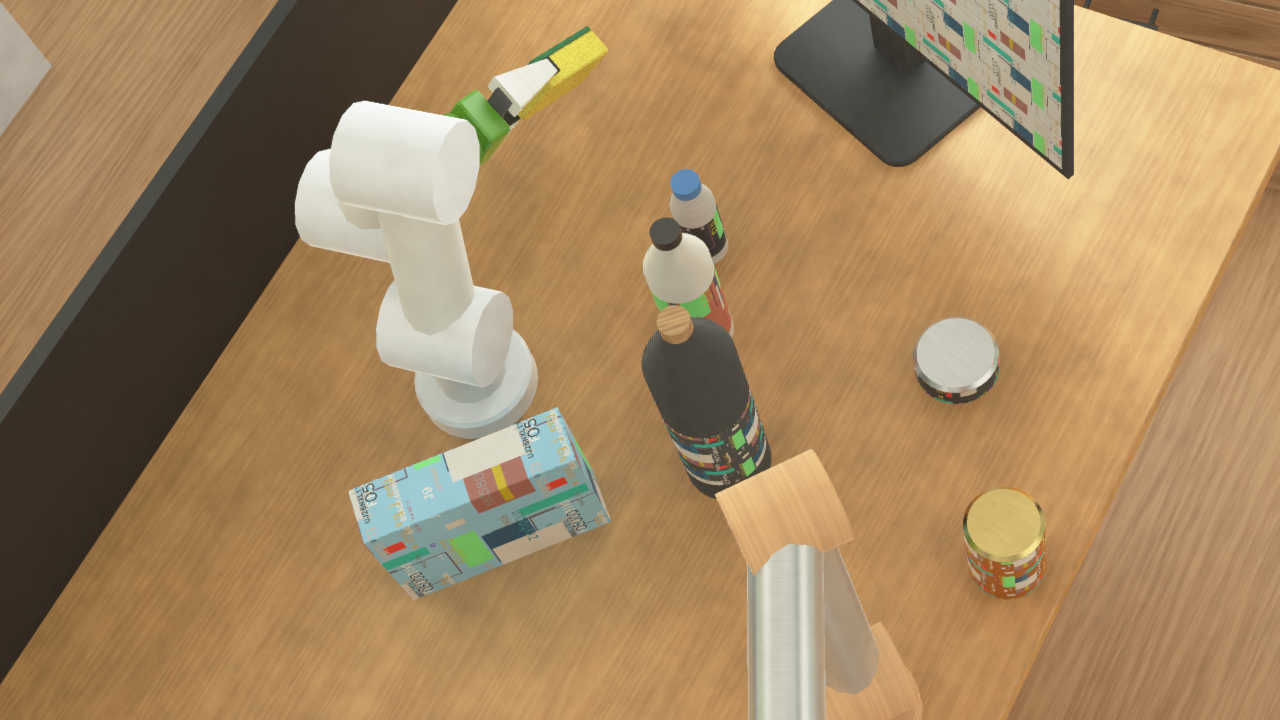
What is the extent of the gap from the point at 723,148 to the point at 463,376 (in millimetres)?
427

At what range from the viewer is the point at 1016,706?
8.580ft

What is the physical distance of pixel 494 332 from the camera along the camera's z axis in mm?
1952

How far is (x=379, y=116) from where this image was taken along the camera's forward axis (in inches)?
70.03

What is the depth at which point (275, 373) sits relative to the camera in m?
2.141

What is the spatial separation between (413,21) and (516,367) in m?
0.467

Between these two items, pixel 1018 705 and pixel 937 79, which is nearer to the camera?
pixel 937 79

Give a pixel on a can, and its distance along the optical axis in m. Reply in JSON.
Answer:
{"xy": [956, 360], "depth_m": 1.950}

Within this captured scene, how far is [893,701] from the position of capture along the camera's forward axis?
1730 millimetres

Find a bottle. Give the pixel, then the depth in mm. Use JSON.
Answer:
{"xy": [684, 274], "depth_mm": 1905}

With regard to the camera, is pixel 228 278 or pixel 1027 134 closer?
pixel 1027 134

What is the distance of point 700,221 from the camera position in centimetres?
201.4

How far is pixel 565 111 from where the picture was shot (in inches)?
87.36

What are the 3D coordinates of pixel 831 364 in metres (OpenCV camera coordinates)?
(0.197, 0.005, 2.014)

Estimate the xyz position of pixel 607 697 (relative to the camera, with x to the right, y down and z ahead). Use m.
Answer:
(-0.032, 0.328, 1.904)

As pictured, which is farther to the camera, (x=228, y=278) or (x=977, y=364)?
(x=228, y=278)

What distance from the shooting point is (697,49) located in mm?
2221

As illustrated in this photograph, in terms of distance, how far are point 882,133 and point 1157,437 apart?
2.813 feet

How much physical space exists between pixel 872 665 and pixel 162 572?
0.785m
